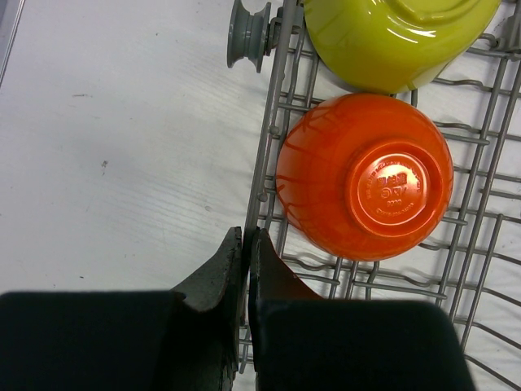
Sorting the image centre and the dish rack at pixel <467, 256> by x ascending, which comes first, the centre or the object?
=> the centre
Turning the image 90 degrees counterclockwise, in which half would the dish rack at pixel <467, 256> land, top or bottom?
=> top
